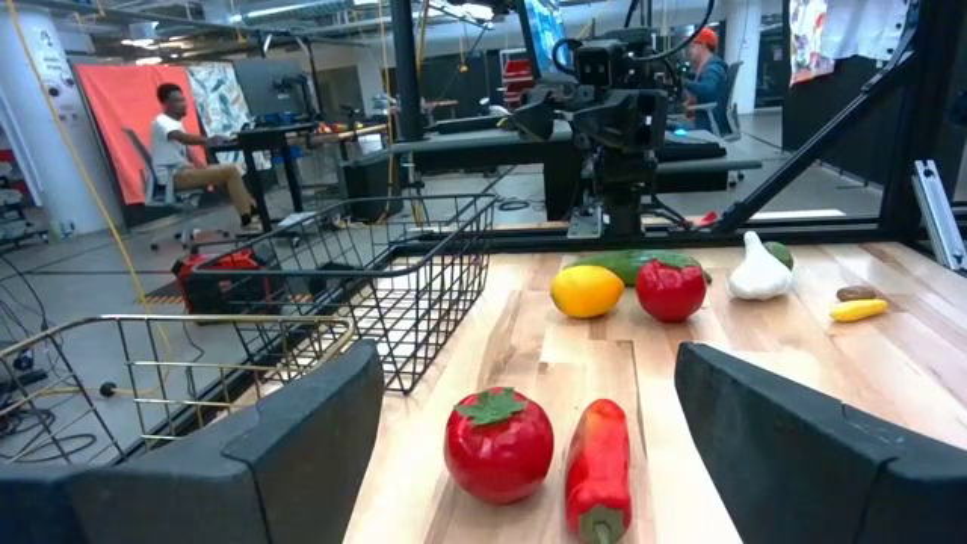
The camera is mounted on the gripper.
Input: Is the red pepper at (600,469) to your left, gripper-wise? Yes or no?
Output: no
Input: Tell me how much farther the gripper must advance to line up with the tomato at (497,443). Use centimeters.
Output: 13.5
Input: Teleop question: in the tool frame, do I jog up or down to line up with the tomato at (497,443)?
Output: down
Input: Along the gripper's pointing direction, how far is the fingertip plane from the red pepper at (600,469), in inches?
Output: 5.1
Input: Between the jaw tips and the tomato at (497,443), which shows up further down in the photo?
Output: the tomato at (497,443)
